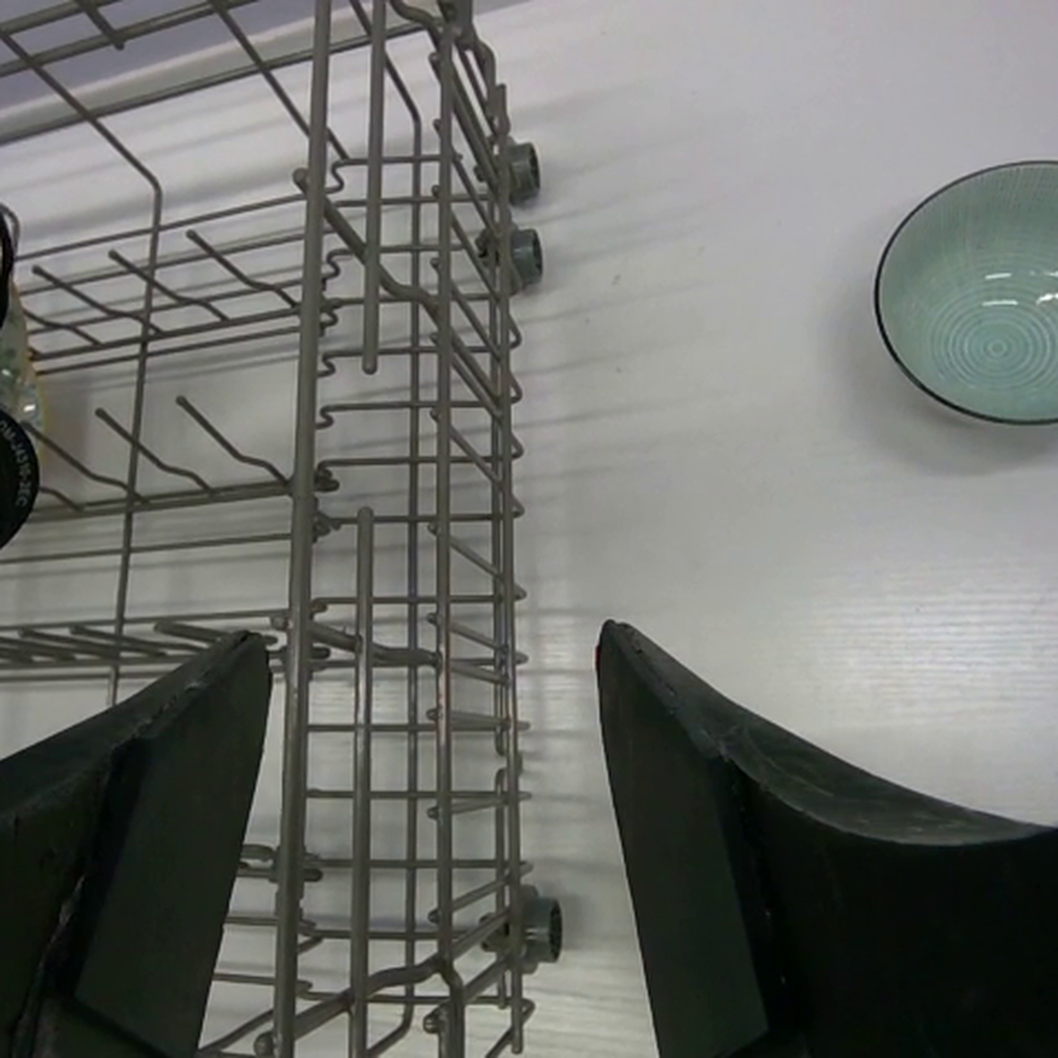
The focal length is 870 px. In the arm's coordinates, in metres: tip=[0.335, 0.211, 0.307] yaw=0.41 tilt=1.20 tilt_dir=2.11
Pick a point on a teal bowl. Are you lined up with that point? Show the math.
Teal bowl: pixel (1019, 285)
Spot straight below the gripper: (648, 747)
Offset right in the image ~ 0.175 m
Offset up in the image ~ 0.181 m
Image right, in the arm's axes = (cos(yaw), sin(yaw)) = (cos(0.41), sin(0.41)) = (0.917, 0.399)
Image up, in the arm's axes = (-sin(yaw), cos(yaw)) = (-0.399, 0.917)
Move = offset right * image right + offset up * image up = 0.175 * (0.917, 0.399) + 0.181 * (-0.399, 0.917) = (0.088, 0.236) m
New position = tip + move = (0.335, 0.211) + (0.088, 0.236) = (0.423, 0.447) m
Length of the move = sqrt(0.088**2 + 0.236**2) = 0.252 m
Lined up (within 0.02 m)? 0.252 >= 0.02, so no
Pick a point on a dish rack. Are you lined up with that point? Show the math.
Dish rack: pixel (358, 909)
Spot straight below the gripper: (648, 747)
Offset right in the image ~ -0.051 m
Offset up in the image ~ -0.050 m
Image right, in the arm's axes = (cos(yaw), sin(yaw)) = (cos(0.41), sin(0.41)) = (0.917, 0.399)
Image up, in the arm's axes = (-sin(yaw), cos(yaw)) = (-0.399, 0.917)
Move = offset right * image right + offset up * image up = -0.051 * (0.917, 0.399) + (-0.050) * (-0.399, 0.917) = (-0.027, -0.066) m
New position = tip + move = (0.335, 0.211) + (-0.027, -0.066) = (0.308, 0.145) m
Length of the move = sqrt((-0.027)**2 + (-0.066)**2) = 0.071 m
Lined up (within 0.02 m)? 0.071 >= 0.02, so no
